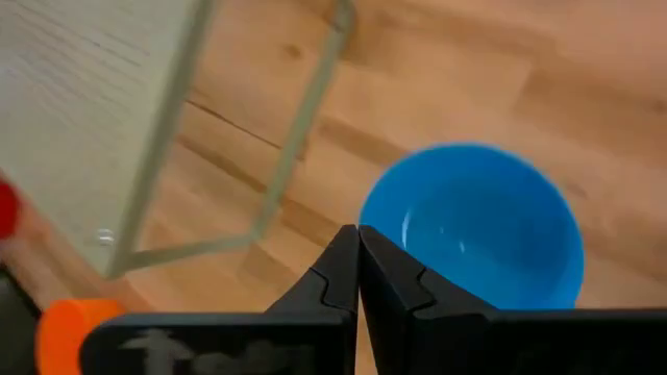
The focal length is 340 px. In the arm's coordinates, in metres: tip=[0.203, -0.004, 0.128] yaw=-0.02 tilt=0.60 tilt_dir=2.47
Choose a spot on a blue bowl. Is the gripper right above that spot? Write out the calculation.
Blue bowl: at (464, 204)
Going straight down, the gripper lands at: (444, 212)
Gap right in the image: about 0.013 m
Gap up in the image: about 0.006 m
Image right, in the arm's axes = (cos(yaw), sin(yaw)) = (cos(-0.02), sin(-0.02)) = (1.000, -0.020)
Image up, in the arm's axes = (-sin(yaw), cos(yaw)) = (0.020, 1.000)
Move = gap right * image right + gap up * image up = 0.013 * (1.000, -0.020) + 0.006 * (0.020, 1.000) = (0.013, 0.006) m
Goal = tip + move = (0.203, -0.004) + (0.013, 0.006) = (0.216, 0.002) m
Distance to move = sqrt(0.013^2 + 0.006^2) = 0.014 m
Lined up (within 0.02 m)? 0.014 < 0.02, so yes
